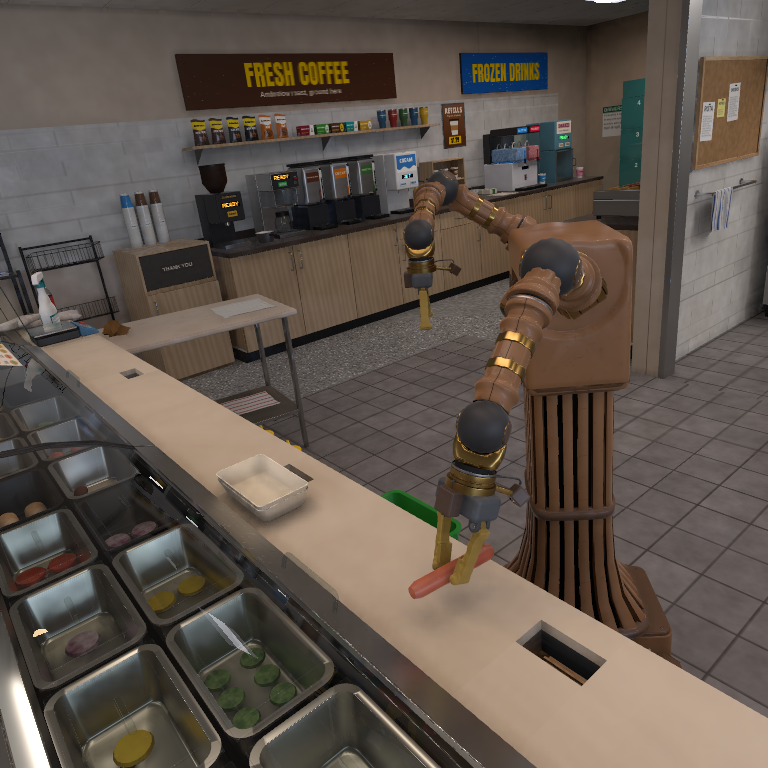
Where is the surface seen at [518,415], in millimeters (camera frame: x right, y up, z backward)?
(781, -183, -3498)

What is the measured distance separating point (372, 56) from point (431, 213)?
5.023 m

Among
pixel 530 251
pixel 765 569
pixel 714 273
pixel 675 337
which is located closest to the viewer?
pixel 530 251

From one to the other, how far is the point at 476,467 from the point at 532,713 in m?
0.313

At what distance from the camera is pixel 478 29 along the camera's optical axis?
6.518 m

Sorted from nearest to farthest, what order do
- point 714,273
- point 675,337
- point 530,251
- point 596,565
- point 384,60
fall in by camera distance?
1. point 530,251
2. point 596,565
3. point 675,337
4. point 714,273
5. point 384,60

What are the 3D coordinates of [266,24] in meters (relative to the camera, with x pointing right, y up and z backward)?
(-0.984, 3.012, -5.050)

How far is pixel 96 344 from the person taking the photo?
8.035 ft

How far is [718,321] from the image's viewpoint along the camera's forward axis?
4.317 meters

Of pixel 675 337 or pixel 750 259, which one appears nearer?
pixel 675 337

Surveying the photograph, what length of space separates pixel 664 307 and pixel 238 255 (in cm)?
299.4

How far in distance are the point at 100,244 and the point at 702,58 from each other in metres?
4.206

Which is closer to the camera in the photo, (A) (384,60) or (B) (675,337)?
(B) (675,337)

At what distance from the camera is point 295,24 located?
17.090 feet

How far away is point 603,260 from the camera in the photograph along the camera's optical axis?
129.8 cm

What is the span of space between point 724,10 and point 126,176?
4123mm

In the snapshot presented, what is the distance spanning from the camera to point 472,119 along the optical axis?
6747mm

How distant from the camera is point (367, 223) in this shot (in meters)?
5.387

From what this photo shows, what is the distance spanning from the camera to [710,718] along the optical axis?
66.9 centimetres

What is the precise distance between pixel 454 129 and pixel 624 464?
16.051 ft

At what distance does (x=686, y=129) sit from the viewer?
3.259m

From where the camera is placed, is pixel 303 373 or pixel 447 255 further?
pixel 447 255

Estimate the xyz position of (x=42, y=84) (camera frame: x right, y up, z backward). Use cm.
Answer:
(-235.7, 206.7, -416.0)
